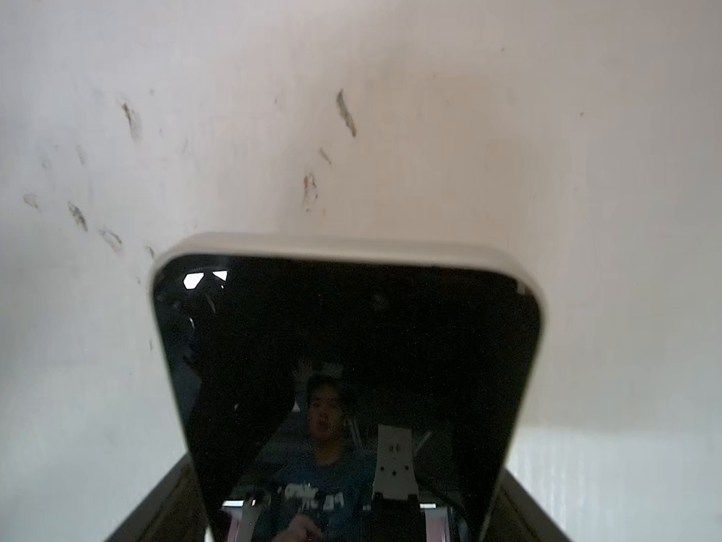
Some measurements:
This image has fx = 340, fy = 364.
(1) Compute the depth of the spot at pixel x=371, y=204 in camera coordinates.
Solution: 103 millimeters.
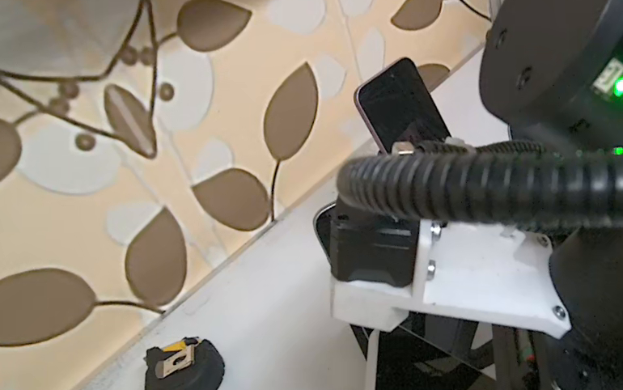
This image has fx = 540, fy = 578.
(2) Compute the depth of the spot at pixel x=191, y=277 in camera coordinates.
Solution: 673 millimeters.
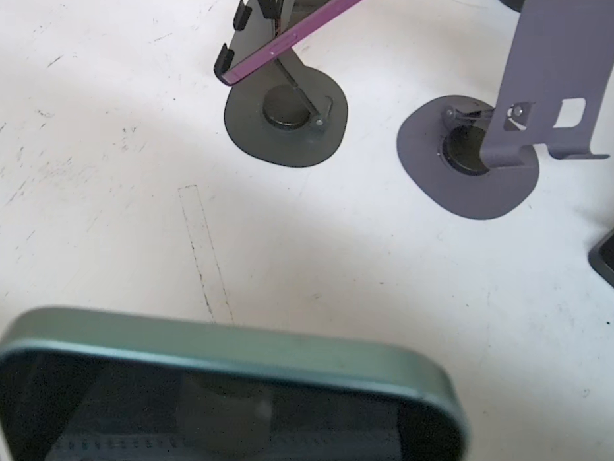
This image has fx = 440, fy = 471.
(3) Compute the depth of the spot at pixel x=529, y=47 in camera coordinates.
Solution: 236 millimeters.
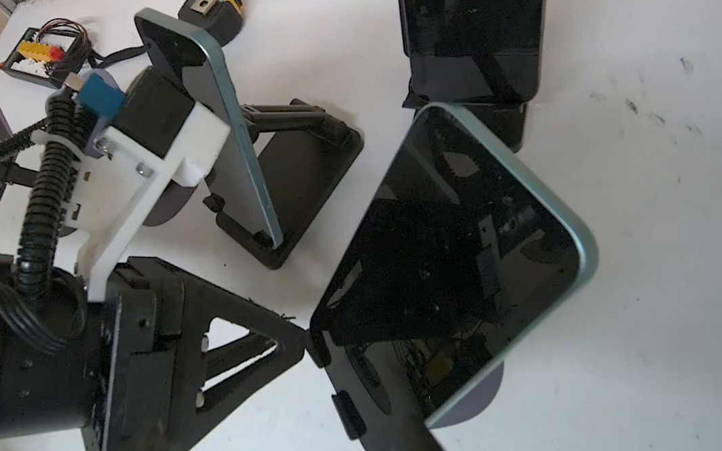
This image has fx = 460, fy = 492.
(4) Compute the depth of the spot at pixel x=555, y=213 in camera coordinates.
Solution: 135 millimeters.
